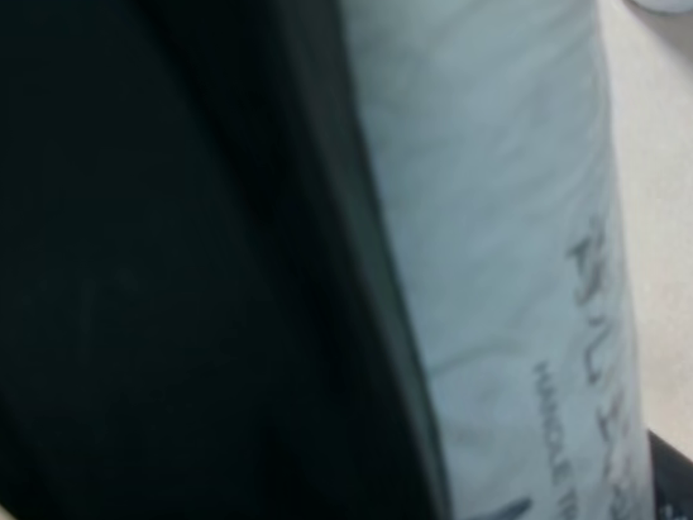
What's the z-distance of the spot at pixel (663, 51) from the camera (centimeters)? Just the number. 37.8
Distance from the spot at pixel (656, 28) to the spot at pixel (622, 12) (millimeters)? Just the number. 18
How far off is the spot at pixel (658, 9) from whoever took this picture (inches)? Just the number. 15.0
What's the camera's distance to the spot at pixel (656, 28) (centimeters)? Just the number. 38.2
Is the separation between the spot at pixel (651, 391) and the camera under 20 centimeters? No.
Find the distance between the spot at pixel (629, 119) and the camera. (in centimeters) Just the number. 36.3
